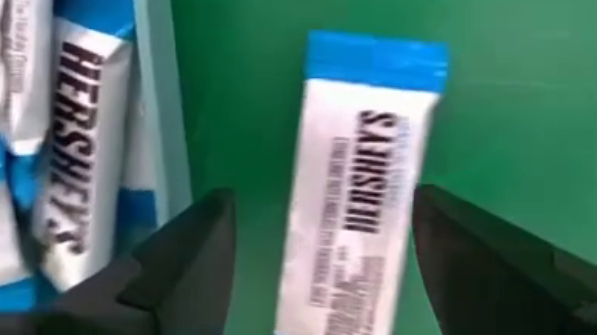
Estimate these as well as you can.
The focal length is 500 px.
[request] Length of the straight line joining the spot at (110, 17) and the spot at (551, 165)?
1: 220 millimetres 2: 57 millimetres 3: 112 millimetres 4: 29 millimetres
[reply] 3
[request] Depth reading at the spot at (593, 206)?
1: 131 millimetres 2: 220 millimetres
[reply] 1
[request] Say whether the spot at (500, 315) sits closer to the lens than the spot at (551, 165) does.
1: Yes 2: No
[reply] 1
[request] The spot at (513, 189) closer than 100 millimetres to the lens?
1: No 2: Yes
[reply] 1
[request] Say whether the spot at (31, 182) is located less than 70 millimetres from the camera that shot this.
1: No 2: Yes
[reply] 1
[request] If I'm looking through this camera, how far away is the spot at (419, 112)?
1: 82 millimetres 2: 181 millimetres 3: 122 millimetres 4: 269 millimetres
[reply] 3
[request] How far is the spot at (110, 17) from where the picture was taken?
1: 102 millimetres 2: 70 millimetres
[reply] 1
